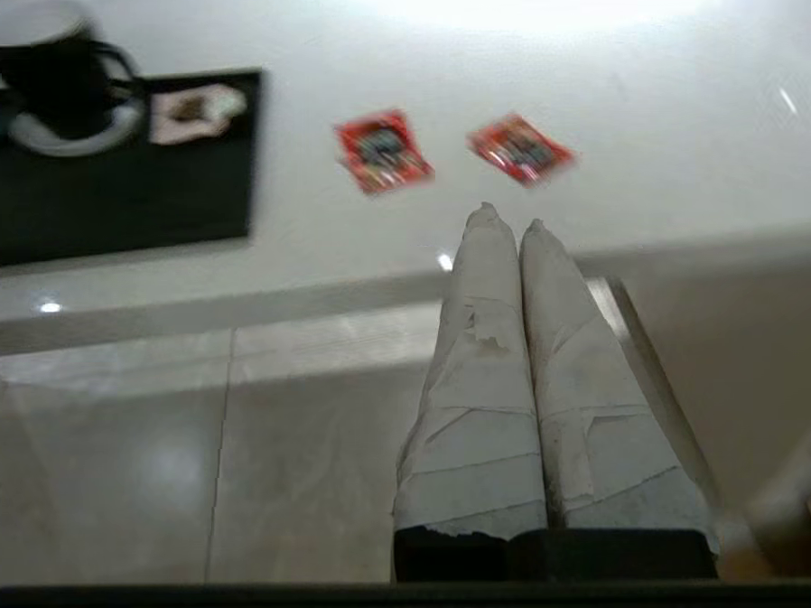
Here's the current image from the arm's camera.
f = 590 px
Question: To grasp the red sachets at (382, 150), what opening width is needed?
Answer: 6.7 cm or so.

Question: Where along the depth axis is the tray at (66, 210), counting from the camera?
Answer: 47.1 cm.

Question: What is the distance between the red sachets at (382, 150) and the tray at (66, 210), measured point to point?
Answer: Roughly 26.3 cm in a straight line.

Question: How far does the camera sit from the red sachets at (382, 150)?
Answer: About 52.2 cm from the camera.

